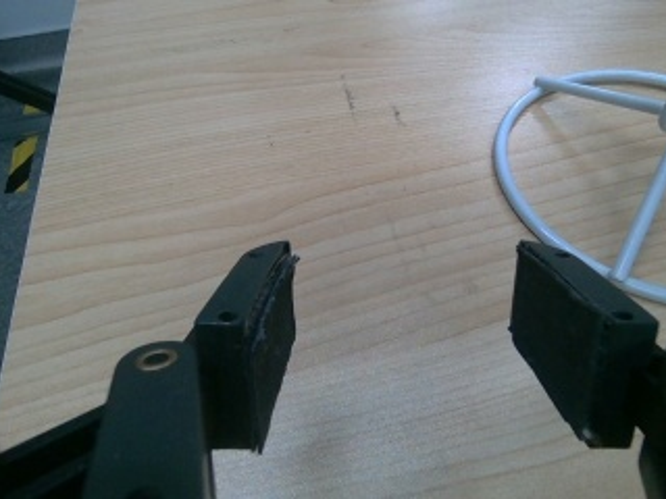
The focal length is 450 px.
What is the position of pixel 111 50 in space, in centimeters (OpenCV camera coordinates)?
(-13.0, -11.7, 27.2)

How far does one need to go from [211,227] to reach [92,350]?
63mm

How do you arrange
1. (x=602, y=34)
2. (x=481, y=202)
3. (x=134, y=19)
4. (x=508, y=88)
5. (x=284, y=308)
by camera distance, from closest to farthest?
(x=284, y=308) → (x=481, y=202) → (x=508, y=88) → (x=602, y=34) → (x=134, y=19)

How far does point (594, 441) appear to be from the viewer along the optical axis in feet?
0.25

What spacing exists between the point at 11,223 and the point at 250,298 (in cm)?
131.9

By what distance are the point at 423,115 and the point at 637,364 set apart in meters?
0.18

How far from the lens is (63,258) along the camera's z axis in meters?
0.19

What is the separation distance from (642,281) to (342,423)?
0.390 ft

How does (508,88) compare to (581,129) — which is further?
(508,88)

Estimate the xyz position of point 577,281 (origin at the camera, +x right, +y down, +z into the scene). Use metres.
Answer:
(0.045, 0.006, 0.081)

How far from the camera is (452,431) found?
0.14 meters

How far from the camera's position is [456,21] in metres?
0.27

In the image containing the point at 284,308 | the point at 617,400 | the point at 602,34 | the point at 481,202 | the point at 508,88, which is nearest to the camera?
the point at 617,400

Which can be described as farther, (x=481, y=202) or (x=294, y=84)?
(x=294, y=84)

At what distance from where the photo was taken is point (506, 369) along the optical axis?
149 millimetres

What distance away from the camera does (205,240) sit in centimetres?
18.9

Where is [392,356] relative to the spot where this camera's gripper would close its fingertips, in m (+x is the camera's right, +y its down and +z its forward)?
(0.005, 0.029, 0.042)

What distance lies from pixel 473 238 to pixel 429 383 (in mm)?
63

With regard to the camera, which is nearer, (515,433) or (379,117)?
(515,433)

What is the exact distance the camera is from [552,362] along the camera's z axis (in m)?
0.09

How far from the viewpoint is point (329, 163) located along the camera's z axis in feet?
0.68

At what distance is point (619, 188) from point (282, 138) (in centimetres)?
15.4

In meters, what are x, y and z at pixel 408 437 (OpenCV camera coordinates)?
(0.024, 0.059, 0.139)

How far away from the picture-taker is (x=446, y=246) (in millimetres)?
178

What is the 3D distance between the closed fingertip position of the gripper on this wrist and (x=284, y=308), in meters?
0.03

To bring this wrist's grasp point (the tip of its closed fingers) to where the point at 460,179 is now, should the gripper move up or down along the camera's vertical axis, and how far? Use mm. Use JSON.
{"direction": "up", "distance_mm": 38}

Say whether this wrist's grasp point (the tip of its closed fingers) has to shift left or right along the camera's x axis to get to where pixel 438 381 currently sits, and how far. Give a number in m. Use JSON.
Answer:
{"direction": "right", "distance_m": 0.019}
